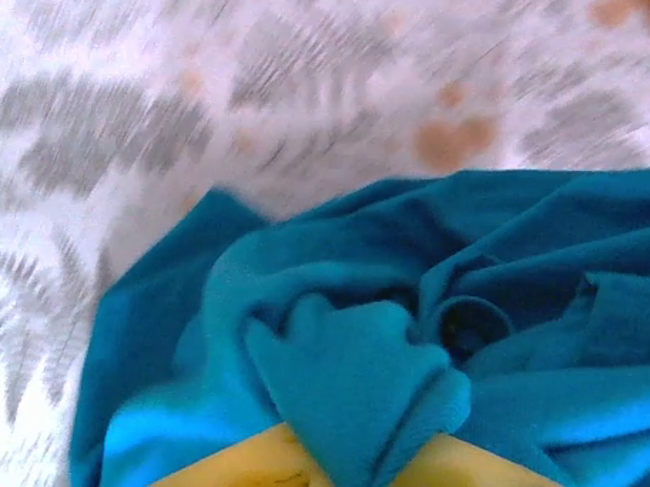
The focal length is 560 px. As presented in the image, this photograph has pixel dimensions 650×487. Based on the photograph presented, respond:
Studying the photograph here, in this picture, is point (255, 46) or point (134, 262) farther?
point (255, 46)

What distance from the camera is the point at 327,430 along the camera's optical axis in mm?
81

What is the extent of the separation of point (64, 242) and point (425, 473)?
310mm

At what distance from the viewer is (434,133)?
17.24 inches

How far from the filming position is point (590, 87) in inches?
20.05

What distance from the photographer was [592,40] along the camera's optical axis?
53.2 centimetres

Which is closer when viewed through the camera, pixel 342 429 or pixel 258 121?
pixel 342 429

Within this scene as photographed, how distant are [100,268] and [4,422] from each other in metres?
0.09

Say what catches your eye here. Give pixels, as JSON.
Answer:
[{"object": "t-shirt", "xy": [357, 380]}]

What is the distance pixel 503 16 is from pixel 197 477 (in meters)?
0.53

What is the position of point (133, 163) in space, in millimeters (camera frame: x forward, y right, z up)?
(360, -123, 52)

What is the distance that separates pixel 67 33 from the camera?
0.38m

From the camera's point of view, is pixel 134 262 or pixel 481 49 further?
pixel 481 49

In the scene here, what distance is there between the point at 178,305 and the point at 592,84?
1.400ft

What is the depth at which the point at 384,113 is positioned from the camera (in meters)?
0.43

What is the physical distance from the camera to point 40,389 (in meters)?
0.30

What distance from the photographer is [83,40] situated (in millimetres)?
378

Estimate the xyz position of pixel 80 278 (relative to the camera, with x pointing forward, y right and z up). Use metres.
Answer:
(0.327, -0.143, -0.020)
